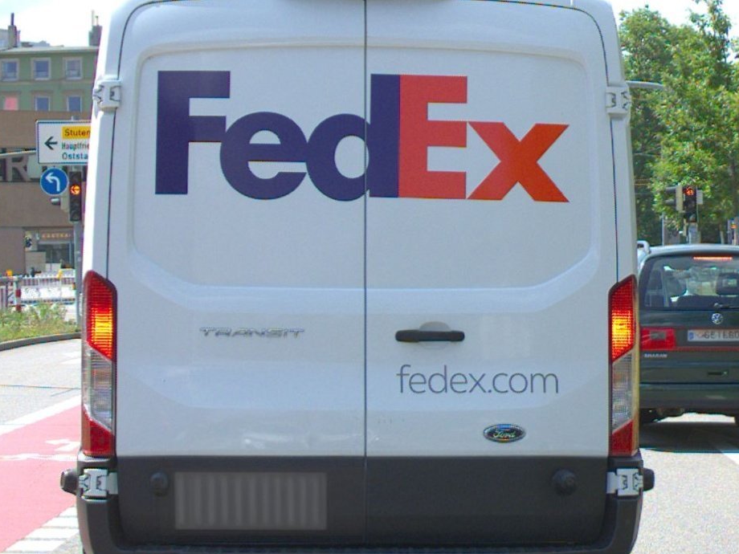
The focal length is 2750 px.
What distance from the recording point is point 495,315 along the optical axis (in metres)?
9.23

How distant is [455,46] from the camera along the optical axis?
9302 mm

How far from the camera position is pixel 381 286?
30.2 feet

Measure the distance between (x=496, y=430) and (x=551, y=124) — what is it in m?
1.05

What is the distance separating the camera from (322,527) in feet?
30.3

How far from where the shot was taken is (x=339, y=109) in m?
9.24

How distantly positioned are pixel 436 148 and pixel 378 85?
29 cm

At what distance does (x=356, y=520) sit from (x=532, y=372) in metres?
0.78

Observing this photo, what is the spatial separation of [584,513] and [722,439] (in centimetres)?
1532

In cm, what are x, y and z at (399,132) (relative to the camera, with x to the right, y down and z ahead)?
(10, -48, 927)

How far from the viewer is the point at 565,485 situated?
922 centimetres

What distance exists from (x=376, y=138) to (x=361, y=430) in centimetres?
98

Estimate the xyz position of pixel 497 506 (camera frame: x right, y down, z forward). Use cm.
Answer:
(43, 76, 916)

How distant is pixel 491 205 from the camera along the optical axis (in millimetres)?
9280

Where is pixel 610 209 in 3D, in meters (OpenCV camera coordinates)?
(0.82, -0.23, 9.33)

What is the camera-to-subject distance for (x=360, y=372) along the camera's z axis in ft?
30.3

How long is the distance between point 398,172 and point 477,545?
1.27 m

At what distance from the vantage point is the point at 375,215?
923 centimetres
